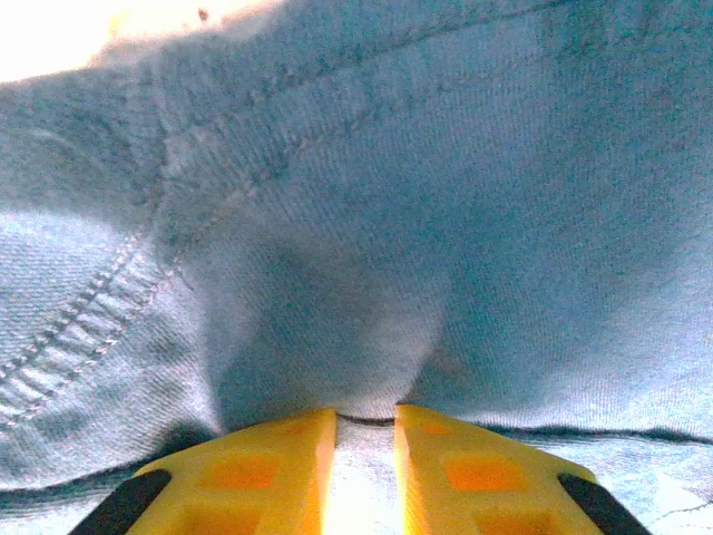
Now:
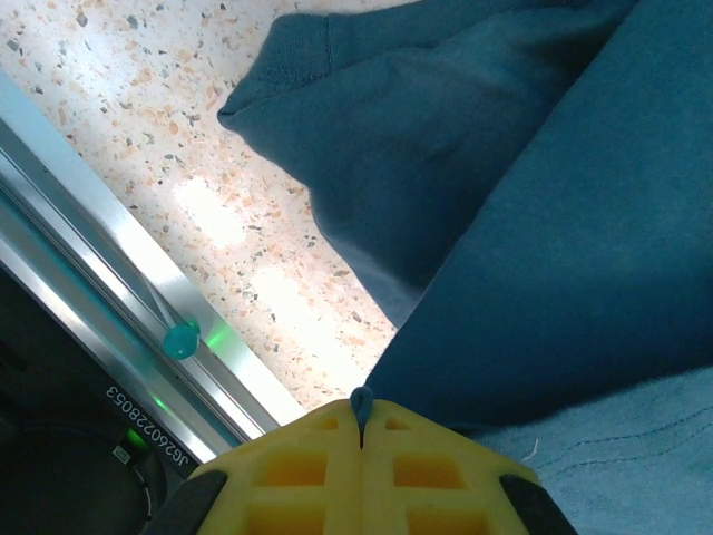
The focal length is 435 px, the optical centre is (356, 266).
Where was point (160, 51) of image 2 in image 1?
out of view
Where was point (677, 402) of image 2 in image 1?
out of view
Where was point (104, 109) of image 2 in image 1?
out of view
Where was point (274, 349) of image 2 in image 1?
out of view
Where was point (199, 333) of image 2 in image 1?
out of view
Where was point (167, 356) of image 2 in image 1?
out of view
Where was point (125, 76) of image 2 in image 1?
out of view
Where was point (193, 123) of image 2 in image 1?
out of view
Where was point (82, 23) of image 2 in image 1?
out of view
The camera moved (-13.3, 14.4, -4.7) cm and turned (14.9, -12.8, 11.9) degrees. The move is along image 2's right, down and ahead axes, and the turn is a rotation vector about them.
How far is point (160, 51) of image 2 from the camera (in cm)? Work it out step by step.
In image 1: out of view, so can't triangulate
Depth by eye: about 13.6 cm
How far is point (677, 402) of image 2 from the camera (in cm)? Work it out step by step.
In image 1: out of view, so can't triangulate
Depth by eye: about 11.0 cm
